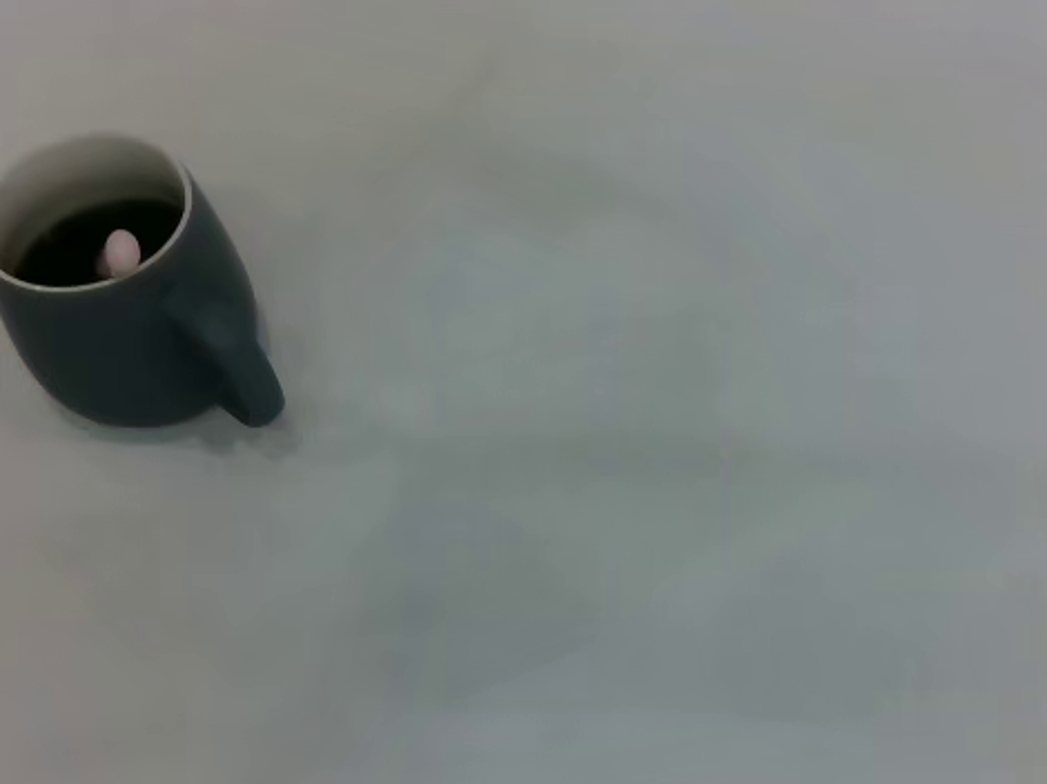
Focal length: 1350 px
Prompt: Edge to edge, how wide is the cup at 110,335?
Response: 3.7 in.

